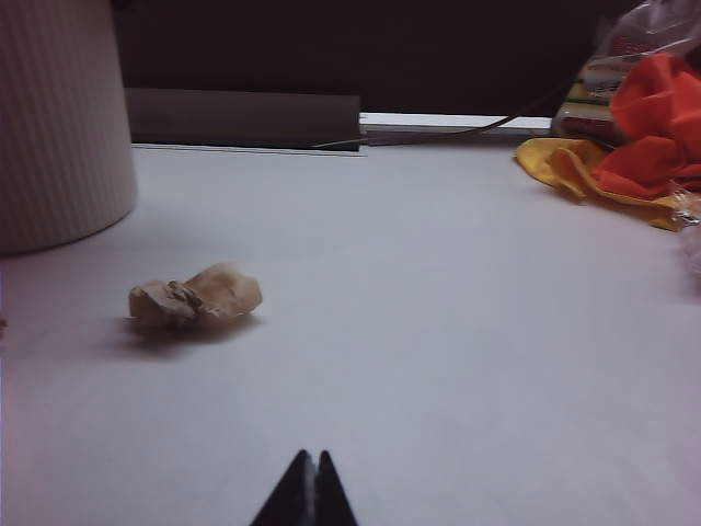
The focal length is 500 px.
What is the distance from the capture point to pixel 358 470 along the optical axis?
0.844 feet

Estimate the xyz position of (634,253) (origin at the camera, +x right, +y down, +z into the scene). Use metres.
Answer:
(0.259, -0.007, 0.466)

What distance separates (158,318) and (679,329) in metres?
0.37

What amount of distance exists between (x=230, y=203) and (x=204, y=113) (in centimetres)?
28.2

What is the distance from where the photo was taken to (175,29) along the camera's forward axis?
73.0 centimetres

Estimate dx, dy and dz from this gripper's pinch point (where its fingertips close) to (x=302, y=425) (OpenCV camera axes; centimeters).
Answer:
(-2.1, 5.5, 18.5)

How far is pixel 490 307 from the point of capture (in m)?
0.38

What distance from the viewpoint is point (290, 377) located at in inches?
12.32

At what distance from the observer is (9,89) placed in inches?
14.41

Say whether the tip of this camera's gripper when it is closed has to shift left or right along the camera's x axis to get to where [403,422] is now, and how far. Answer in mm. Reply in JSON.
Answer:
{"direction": "right", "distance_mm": 36}

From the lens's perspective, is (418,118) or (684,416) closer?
(684,416)

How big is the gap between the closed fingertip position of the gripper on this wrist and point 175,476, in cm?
19.0

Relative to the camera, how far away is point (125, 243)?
450 millimetres

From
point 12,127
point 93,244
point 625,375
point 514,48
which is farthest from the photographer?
point 514,48

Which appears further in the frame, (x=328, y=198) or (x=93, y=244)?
(x=328, y=198)

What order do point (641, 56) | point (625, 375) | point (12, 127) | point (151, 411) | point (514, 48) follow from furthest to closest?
1. point (514, 48)
2. point (641, 56)
3. point (12, 127)
4. point (625, 375)
5. point (151, 411)

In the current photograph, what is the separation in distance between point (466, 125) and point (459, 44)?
0.12 meters

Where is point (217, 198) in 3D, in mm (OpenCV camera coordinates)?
(-151, -68, 542)

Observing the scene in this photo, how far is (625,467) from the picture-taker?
10.42 inches

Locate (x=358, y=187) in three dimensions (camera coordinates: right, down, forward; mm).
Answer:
(2, -86, 582)

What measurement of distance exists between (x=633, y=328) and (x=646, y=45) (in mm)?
438

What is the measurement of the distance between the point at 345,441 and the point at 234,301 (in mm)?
132

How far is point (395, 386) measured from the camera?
0.31m

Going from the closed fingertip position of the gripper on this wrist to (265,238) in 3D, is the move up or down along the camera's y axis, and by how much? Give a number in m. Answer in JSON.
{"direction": "up", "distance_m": 0.059}

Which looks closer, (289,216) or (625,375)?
(625,375)

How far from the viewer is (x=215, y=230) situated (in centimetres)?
47.9

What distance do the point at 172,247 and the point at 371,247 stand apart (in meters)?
0.18
